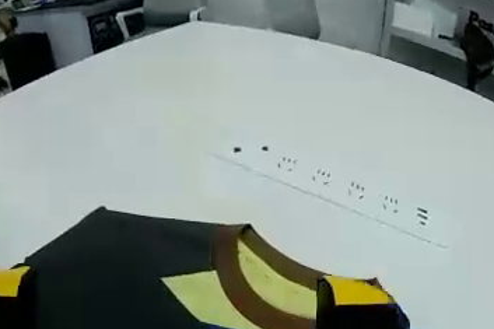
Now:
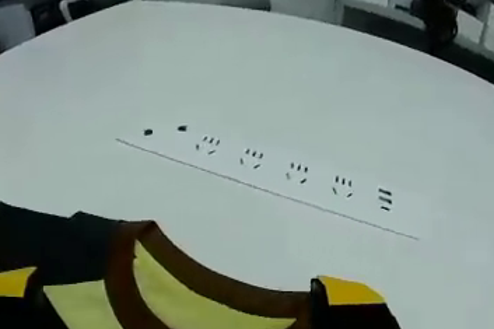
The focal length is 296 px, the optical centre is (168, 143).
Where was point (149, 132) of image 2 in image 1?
[237, 150]
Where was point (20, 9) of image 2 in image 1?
[76, 17]
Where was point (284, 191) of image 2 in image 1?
[348, 206]
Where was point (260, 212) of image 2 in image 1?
[331, 221]
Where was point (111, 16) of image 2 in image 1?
[175, 36]
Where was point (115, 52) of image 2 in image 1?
[191, 73]
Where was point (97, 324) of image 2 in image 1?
[212, 305]
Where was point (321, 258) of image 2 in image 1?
[375, 258]
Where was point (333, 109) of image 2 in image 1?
[384, 140]
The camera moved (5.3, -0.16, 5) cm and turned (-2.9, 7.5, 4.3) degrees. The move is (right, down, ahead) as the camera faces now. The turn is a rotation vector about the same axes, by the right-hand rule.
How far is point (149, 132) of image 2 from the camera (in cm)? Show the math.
Same point in image 1: (237, 150)
Lens distortion: small
Without the rotation = (237, 150) rotated by (2.9, -7.5, -4.3) degrees = (197, 131)
Parallax in x = 197 - 149 = 48 px
Pixels from centre = 197 - 168 = 29 px
Depth = (focal length · move right - pixels from centre · move ahead) / parallax = (296 · 5.3 - 29 · 5) / 48 = (1568.8 - 145) / 48 = 1423.8 / 48 = 29.7 cm
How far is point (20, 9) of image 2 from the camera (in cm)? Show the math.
Same point in image 1: (76, 17)
Lens distortion: too large to triangulate
Depth by eye ≈ 166.1 cm
